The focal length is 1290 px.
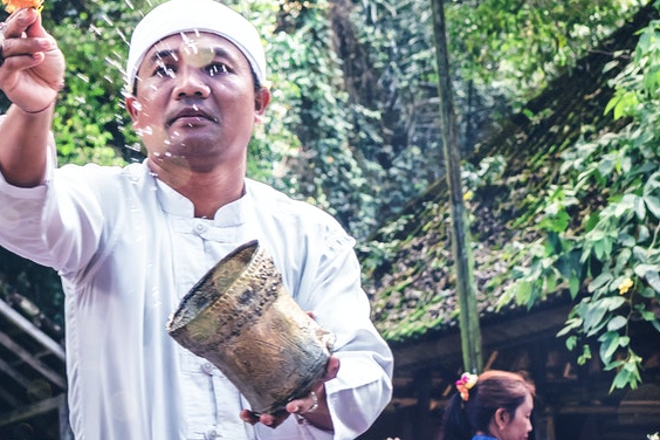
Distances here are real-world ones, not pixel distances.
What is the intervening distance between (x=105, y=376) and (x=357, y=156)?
18.4 m

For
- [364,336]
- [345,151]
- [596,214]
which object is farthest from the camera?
[345,151]

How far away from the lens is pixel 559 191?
7584mm

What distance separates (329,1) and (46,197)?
19.7 meters

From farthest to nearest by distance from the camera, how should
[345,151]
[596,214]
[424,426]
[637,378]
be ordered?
[345,151]
[424,426]
[596,214]
[637,378]

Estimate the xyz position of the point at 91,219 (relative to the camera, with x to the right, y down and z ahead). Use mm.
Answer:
(-531, 0, 2866)

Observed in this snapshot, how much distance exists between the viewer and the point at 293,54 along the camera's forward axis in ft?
59.9

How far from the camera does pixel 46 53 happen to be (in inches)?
97.8

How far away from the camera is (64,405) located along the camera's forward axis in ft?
35.5

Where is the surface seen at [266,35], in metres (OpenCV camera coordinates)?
(-0.86, -2.49, 17.36)

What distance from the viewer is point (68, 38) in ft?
47.5

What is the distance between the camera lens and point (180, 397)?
2818 millimetres

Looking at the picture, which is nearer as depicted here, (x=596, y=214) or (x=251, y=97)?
(x=251, y=97)

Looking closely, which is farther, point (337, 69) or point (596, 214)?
point (337, 69)

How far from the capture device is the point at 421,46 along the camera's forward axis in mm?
22265

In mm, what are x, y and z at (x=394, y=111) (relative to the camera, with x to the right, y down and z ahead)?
(1132, -1900, 22755)

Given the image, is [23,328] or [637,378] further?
[23,328]

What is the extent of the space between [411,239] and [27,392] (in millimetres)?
4292

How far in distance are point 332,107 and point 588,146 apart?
11.4 metres

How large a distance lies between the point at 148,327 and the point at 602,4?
10.7m

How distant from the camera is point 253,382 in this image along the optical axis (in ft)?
8.26

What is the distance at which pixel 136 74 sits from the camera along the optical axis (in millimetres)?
3097

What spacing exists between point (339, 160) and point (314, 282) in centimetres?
1618
